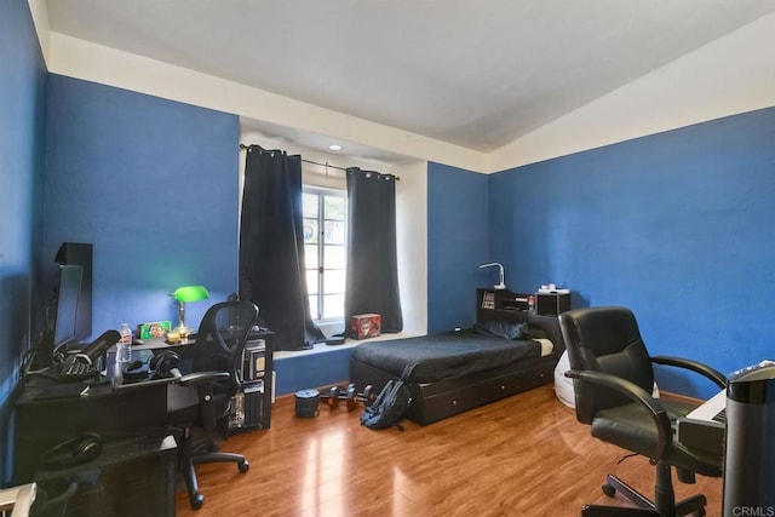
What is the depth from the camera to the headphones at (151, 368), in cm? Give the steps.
Opposite edges: (123, 368), (179, 362)
True size across the line of sight: about 29.0 cm
Size in pixels = sqrt((179 - 123)^2 + (368 - 362)^2) = 56 px
Focal length: about 370 px
Depth = focal length * true size / size in pixels = 370 * 29.0 / 56 = 191.6 cm
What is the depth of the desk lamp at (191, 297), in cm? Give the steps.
Opposite edges: (186, 285), (186, 337)
True size across the line of sight: about 36.3 cm
Size in pixels = 337 - 285 = 52 px
Depth = focal length * true size / size in pixels = 370 * 36.3 / 52 = 258.3 cm
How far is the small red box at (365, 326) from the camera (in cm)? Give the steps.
Opposite edges: (349, 326), (381, 326)
True size across the line of sight: about 35.4 cm
Size in pixels = 381 - 349 = 32 px
Depth = focal length * true size / size in pixels = 370 * 35.4 / 32 = 409.3 cm
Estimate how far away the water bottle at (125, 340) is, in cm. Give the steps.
Opposite edges: (125, 323), (123, 362)
True size across the line of sight: about 23.5 cm
Size in pixels = sqrt((125 - 123)^2 + (362 - 323)^2) = 39 px
Depth = focal length * true size / size in pixels = 370 * 23.5 / 39 = 222.9 cm
